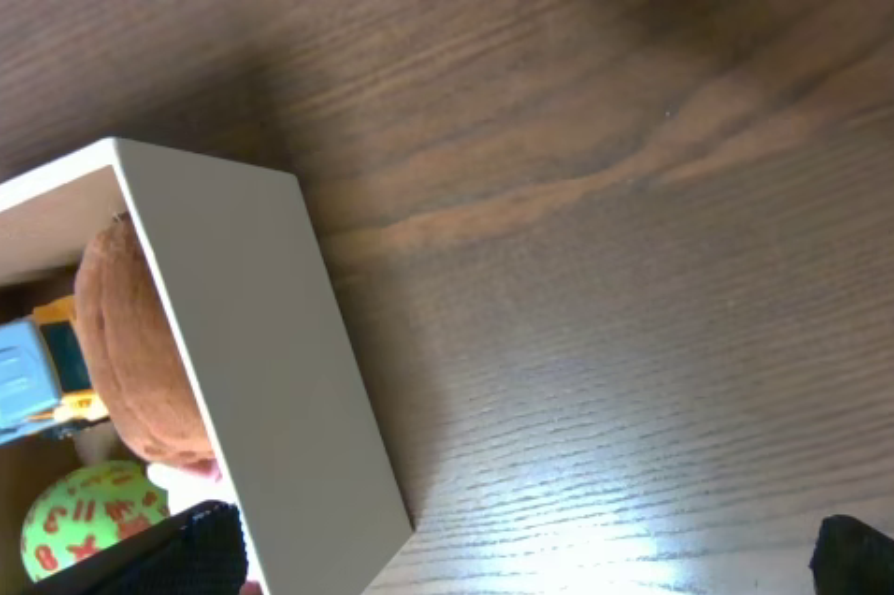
The ball lies roughly 26.8 cm from the fingertips.
